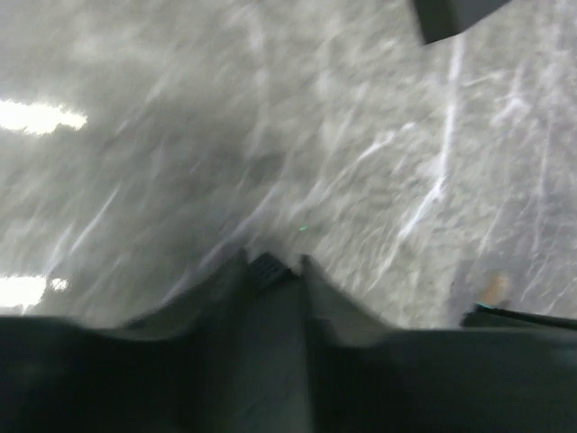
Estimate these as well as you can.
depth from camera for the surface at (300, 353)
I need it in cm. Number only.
16.6
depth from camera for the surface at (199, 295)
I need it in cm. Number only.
9.6
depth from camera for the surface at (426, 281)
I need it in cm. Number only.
22.9
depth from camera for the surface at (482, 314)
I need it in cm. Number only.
21.3
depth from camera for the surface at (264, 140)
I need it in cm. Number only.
16.2
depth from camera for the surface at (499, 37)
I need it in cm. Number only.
21.8
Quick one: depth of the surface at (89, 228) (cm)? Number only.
13.7
